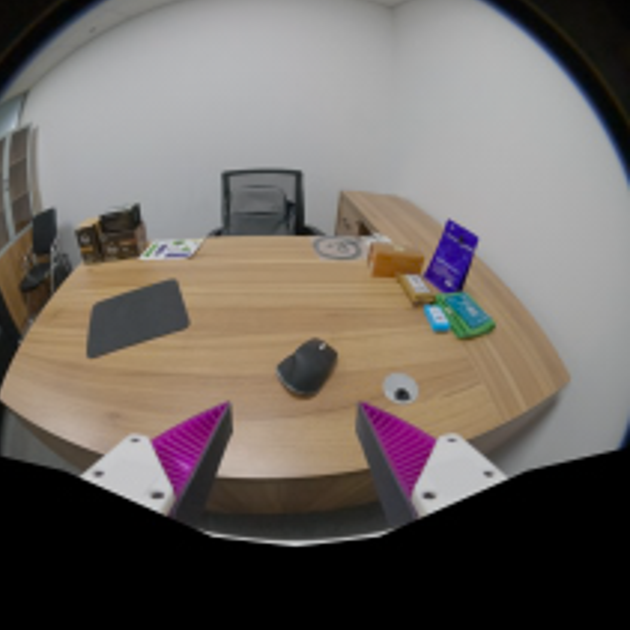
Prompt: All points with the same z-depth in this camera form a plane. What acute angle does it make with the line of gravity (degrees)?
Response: 40

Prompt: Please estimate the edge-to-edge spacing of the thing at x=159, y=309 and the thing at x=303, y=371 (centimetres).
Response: 22.4

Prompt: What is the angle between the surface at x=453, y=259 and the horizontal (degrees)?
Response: 82

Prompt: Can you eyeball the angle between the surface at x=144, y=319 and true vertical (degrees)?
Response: 89

